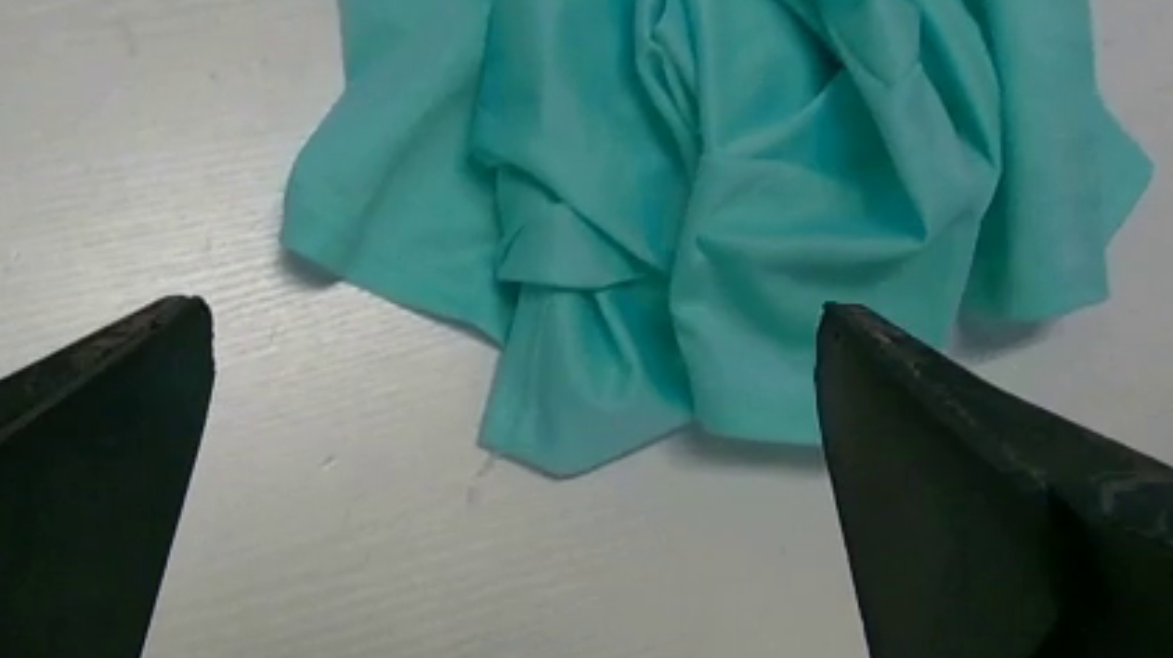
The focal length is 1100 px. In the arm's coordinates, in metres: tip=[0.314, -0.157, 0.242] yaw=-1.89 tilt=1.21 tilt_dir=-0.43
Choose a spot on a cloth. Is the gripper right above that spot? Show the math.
Cloth: at (720, 65)
Going straight down, the gripper lands at: (336, 457)
Gap right in the picture ~ 0.110 m
Gap up in the picture ~ 0.125 m
Picture right, in the arm's axes = (cos(yaw), sin(yaw)) = (cos(-1.89), sin(-1.89)) = (-0.314, -0.949)
Picture up, in the arm's axes = (-sin(yaw), cos(yaw)) = (0.949, -0.314)
Move = gap right * picture right + gap up * picture up = 0.110 * (-0.314, -0.949) + 0.125 * (0.949, -0.314) = (0.084, -0.144) m
Goal = tip + move = (0.314, -0.157) + (0.084, -0.144) = (0.398, -0.301) m
Length of the move = sqrt(0.084**2 + (-0.144)**2) = 0.167 m
Lined up (within 0.02 m)? 0.167 >= 0.02, so no
